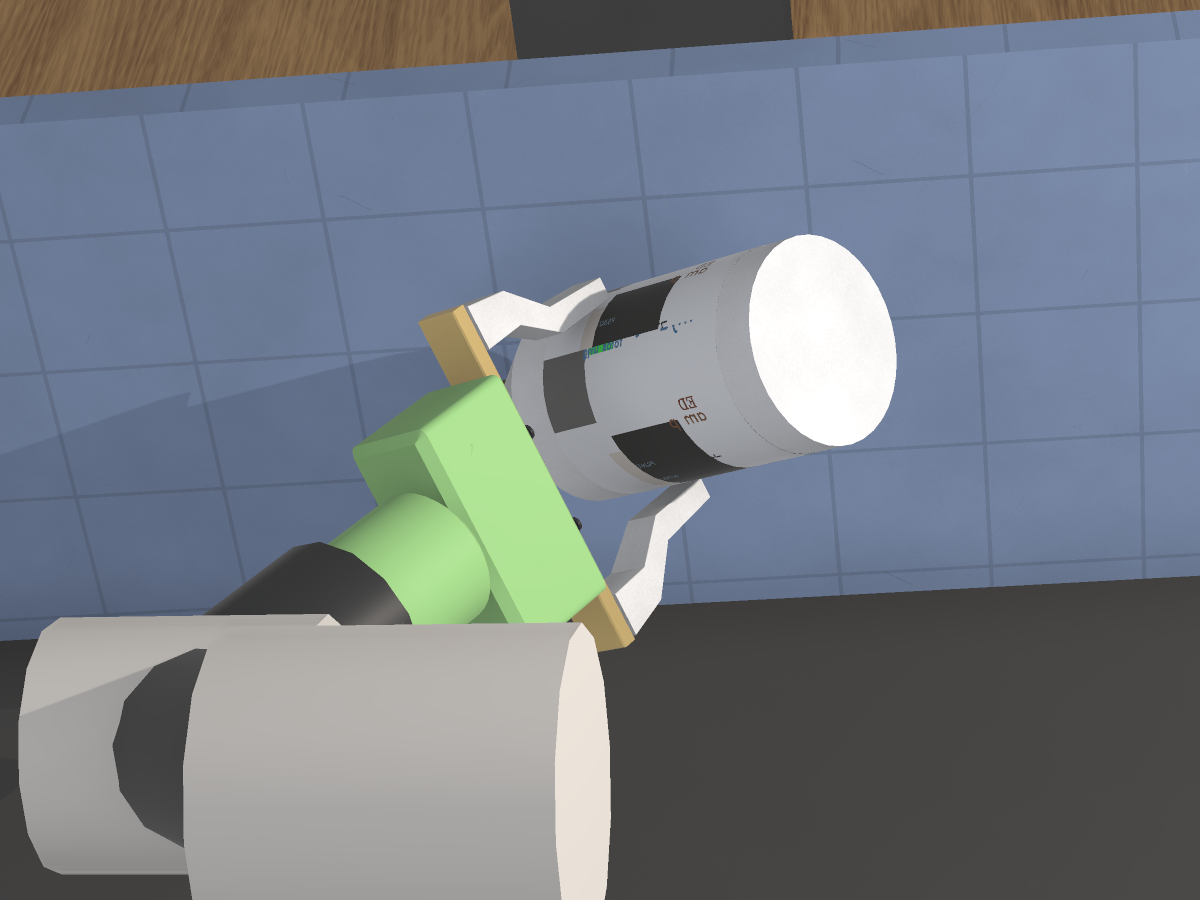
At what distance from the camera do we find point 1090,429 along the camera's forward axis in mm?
1158

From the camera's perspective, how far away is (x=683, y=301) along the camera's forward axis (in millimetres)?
1030

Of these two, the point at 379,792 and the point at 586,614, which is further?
the point at 586,614

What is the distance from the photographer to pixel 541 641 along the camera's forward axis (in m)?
0.693

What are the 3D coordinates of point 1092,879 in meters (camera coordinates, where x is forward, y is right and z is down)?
(1.069, 0.165, 0.144)

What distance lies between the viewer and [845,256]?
40.93 inches

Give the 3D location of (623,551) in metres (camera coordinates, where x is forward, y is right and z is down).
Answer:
(1.068, 0.008, 0.034)

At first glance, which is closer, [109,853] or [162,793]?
[162,793]

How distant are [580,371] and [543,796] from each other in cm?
39.9

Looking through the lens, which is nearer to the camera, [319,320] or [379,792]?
[379,792]

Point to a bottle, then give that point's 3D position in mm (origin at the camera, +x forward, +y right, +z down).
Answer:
(710, 371), at (1015, 35, -25)

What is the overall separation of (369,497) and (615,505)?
0.092 m

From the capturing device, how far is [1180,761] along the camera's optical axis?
111.2 centimetres

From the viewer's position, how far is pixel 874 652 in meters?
1.179

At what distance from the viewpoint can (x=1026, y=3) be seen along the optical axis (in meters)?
3.066

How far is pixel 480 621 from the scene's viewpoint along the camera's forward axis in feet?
3.310

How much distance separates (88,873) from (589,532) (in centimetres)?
31.8

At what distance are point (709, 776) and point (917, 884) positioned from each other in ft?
0.307
